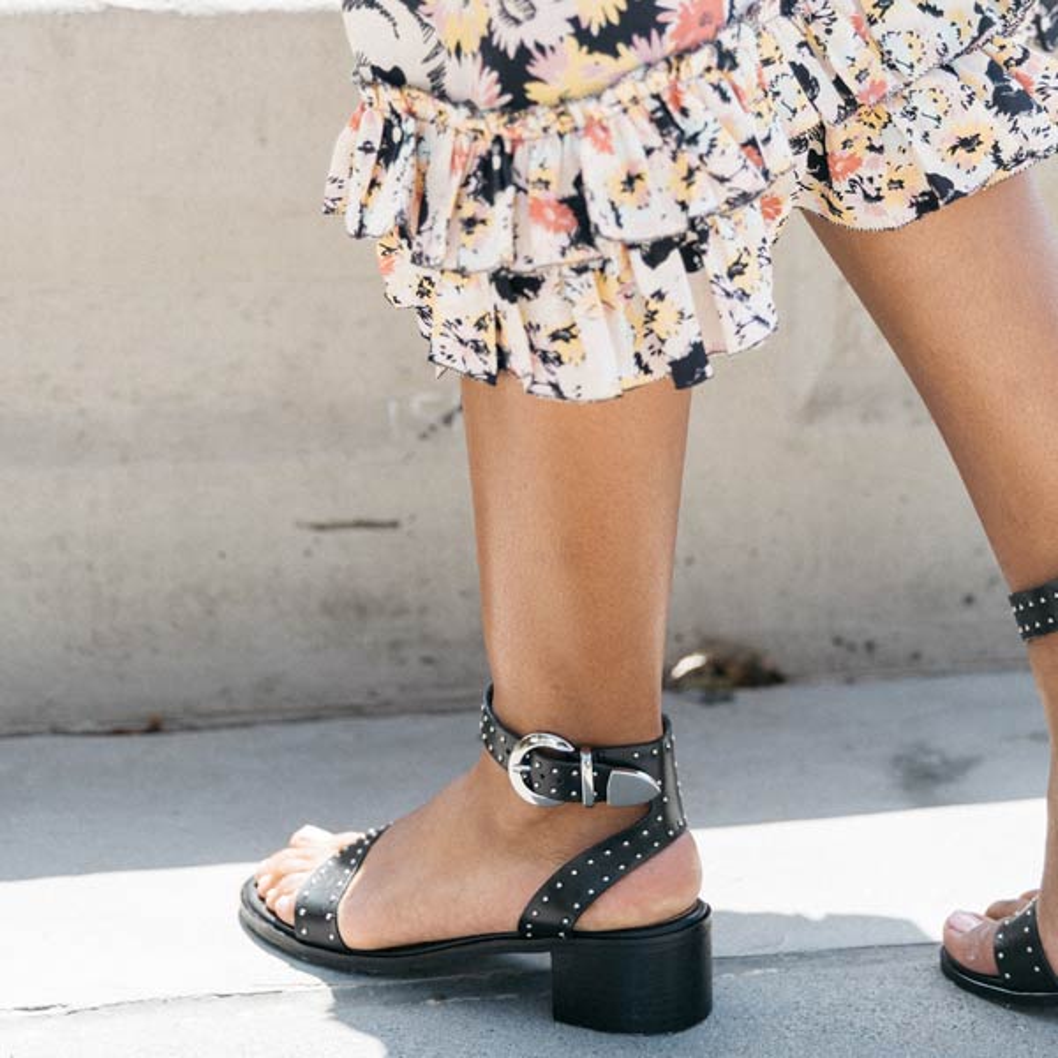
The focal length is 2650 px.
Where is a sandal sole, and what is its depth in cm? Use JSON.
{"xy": [581, 965], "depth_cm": 139.0}
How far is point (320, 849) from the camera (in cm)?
154.5
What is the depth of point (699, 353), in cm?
125.2
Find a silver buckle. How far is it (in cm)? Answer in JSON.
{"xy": [616, 783], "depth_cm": 137.2}
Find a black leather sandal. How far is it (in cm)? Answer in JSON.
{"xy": [551, 914], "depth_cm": 139.5}
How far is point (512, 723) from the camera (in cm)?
139.4
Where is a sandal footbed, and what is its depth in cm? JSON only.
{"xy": [436, 947], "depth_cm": 144.2}
